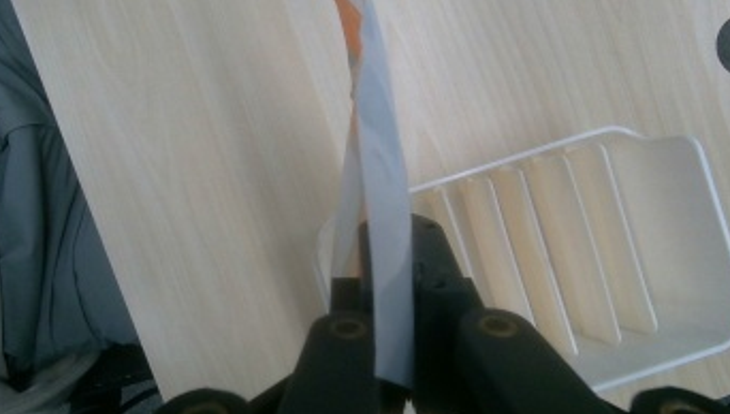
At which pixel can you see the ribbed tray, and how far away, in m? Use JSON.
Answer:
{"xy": [649, 252], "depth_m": 0.322}

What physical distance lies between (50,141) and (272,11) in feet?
0.734

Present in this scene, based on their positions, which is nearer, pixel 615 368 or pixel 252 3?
pixel 615 368

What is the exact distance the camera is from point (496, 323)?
0.074 meters

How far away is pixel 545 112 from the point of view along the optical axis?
0.357 m

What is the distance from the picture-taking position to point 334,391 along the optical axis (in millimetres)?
59

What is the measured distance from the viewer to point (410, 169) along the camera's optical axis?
351 mm

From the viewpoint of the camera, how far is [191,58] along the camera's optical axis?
1.134ft

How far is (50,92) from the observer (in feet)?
1.114

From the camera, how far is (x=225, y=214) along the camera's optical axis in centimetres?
34.4

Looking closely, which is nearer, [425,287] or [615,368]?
[425,287]

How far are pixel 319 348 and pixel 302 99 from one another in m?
0.301

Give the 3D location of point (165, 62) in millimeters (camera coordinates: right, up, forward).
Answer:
(-149, 107, 344)

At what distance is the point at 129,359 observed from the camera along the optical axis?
486mm

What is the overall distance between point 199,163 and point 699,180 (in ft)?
1.074

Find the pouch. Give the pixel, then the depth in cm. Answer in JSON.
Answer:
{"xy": [381, 165], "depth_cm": 8.8}

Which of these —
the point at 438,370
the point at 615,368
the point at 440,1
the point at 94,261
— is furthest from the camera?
the point at 94,261

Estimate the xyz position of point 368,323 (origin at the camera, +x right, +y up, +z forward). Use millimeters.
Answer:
(1, -19, 75)

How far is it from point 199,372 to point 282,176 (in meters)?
0.159
